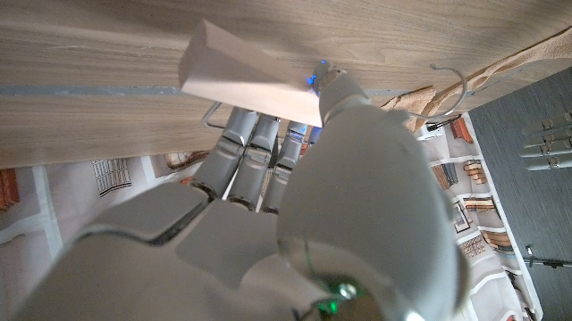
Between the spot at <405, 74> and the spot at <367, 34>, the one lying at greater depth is the spot at <405, 74>.
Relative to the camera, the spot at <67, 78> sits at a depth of 21.8 centimeters.
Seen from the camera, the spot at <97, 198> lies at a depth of 43.3 centimeters.
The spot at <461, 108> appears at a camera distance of 68.5 centimeters.
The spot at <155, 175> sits 48.4 centimeters from the camera.
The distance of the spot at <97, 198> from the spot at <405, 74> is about 67.9 centimeters.
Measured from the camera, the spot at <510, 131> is 146.4 centimeters away.
